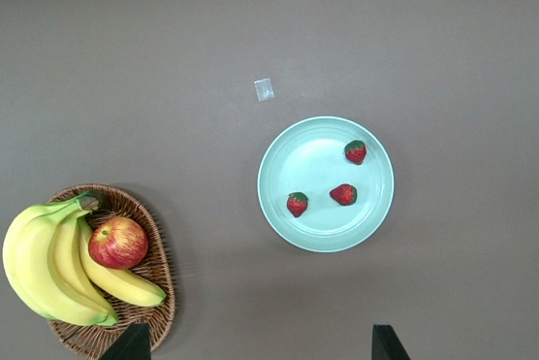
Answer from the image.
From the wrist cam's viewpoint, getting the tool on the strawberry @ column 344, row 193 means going up.
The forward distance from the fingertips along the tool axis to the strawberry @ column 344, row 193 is 37.8 centimetres.
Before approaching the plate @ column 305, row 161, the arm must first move 3.9 centimetres right and 7.0 centimetres up.
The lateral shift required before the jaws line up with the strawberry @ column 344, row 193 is 9.3 centimetres right.
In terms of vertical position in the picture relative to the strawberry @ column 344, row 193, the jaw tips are further down.
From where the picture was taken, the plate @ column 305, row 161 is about 56.3 centimetres away.
